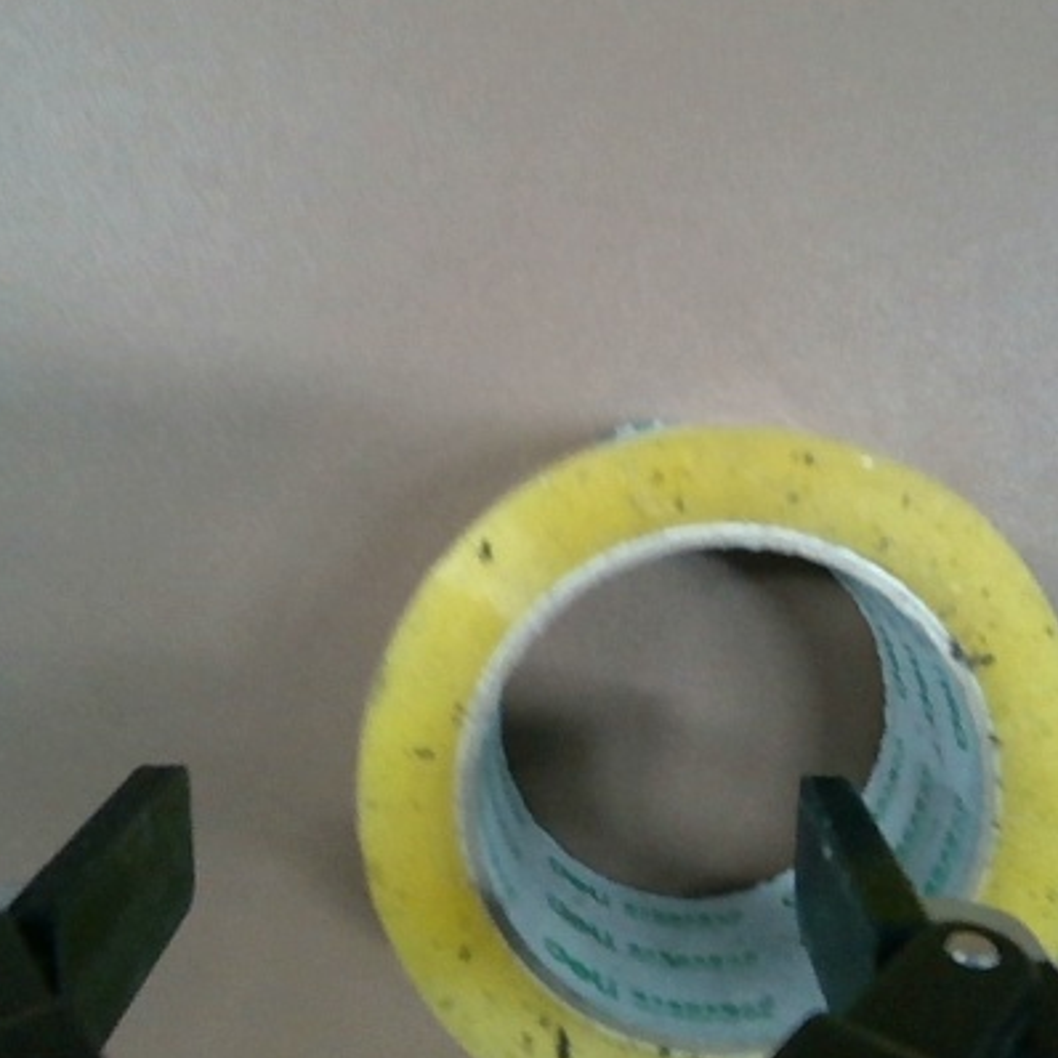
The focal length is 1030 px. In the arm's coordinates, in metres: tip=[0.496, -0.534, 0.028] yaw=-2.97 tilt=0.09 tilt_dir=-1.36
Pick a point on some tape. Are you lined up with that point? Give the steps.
Tape: pixel (548, 963)
Spot straight below the gripper: (496, 831)
Gap right in the image ≈ 0.008 m
Gap up in the image ≈ -0.019 m
Image right, in the arm's axes = (cos(yaw), sin(yaw)) = (cos(-2.97), sin(-2.97)) = (-0.985, -0.171)
Image up, in the arm's axes = (-sin(yaw), cos(yaw)) = (0.171, -0.985)
Move = gap right × image right + gap up × image up = 0.008 × (-0.985, -0.171) + (-0.019) × (0.171, -0.985) = (-0.011, 0.017) m
Goal = tip + move = (0.496, -0.534) + (-0.011, 0.017) = (0.485, -0.517) m
Length of the move = √((-0.011)² + 0.017²) = 0.02025 m
Lined up (within 0.02 m)? 0.02025 ≥ 0.02, so no
